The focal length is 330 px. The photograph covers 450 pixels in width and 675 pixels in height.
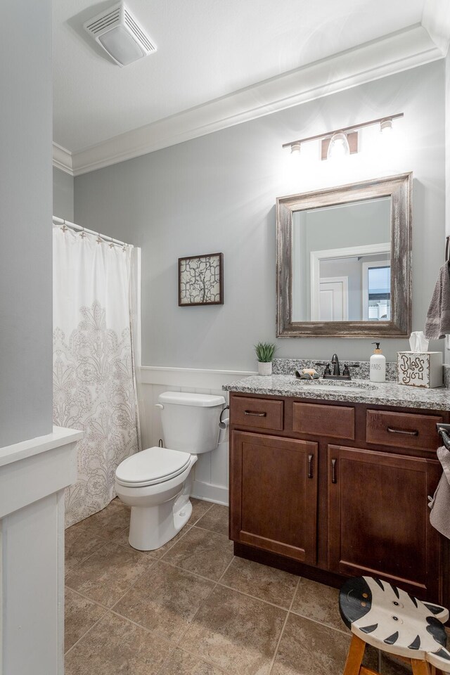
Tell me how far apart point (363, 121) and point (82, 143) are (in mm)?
2152

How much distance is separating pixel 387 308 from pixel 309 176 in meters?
0.94

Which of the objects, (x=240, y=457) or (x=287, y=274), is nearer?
(x=240, y=457)

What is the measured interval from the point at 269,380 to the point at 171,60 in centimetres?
191

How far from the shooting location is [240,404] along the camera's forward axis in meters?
1.71

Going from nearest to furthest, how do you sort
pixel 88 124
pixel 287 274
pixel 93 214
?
pixel 287 274
pixel 88 124
pixel 93 214

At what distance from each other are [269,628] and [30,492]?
1.22 m

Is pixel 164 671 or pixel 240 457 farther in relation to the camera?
pixel 240 457

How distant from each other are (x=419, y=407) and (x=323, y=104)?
1.83m

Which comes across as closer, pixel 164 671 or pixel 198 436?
pixel 164 671

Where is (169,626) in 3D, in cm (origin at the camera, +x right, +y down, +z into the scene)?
(-23, 119, 134)

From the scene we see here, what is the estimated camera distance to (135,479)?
5.61 ft

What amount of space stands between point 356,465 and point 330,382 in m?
0.47

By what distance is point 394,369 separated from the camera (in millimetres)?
1773

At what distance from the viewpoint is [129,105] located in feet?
7.36

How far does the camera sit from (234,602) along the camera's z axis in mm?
1461

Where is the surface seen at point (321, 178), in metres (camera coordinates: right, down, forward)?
(0.59, -0.96, 1.98)

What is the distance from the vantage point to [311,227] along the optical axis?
6.61ft

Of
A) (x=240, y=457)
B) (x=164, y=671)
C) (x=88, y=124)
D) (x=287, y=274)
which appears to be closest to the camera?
(x=164, y=671)

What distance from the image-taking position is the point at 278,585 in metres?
1.57

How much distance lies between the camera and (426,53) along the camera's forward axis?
172 cm

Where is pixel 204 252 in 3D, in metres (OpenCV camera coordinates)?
(-0.15, -0.61, 2.37)

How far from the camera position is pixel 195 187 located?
2.41 m
